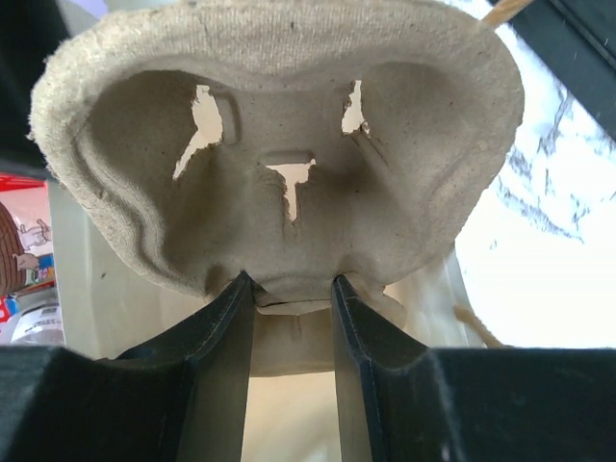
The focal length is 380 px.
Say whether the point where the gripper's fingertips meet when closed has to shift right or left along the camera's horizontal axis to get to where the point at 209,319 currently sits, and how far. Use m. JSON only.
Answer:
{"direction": "left", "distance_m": 0.020}

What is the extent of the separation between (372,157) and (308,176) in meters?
0.028

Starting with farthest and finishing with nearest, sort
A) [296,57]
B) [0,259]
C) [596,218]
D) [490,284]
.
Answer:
[0,259]
[490,284]
[596,218]
[296,57]

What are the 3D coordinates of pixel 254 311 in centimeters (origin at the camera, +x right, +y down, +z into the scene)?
(-2.2, 3.0, 15.1)

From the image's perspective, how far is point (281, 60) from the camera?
0.225ft

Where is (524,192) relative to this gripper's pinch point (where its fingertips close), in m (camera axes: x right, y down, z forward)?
(0.200, -0.058, 0.191)

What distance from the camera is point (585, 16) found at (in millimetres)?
302

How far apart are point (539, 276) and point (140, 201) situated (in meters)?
0.357

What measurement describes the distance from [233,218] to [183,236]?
0.019m

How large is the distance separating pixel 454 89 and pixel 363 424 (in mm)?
70

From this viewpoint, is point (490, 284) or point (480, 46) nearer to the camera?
point (480, 46)

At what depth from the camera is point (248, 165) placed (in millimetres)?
135

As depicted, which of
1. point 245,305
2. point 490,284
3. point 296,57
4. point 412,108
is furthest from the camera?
point 490,284

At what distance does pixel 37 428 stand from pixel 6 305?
58.1 centimetres

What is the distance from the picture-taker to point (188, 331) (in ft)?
0.293

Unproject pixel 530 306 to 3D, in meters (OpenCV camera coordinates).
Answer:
(0.207, 0.067, 0.351)

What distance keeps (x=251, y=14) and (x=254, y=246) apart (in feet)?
0.282

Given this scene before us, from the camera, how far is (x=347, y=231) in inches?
5.47

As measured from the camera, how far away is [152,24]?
0.207 ft

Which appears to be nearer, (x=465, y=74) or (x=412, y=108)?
(x=465, y=74)

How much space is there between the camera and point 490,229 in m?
0.358

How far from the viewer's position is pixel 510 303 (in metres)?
0.360

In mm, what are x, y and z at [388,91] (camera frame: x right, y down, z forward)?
(20, -37, 96)

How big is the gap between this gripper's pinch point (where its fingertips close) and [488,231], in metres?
0.276

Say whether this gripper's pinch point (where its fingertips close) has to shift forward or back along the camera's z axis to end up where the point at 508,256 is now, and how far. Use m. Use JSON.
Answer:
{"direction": "forward", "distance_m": 0.205}

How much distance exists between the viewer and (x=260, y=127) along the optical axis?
0.125 metres

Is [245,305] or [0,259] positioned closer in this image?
[245,305]
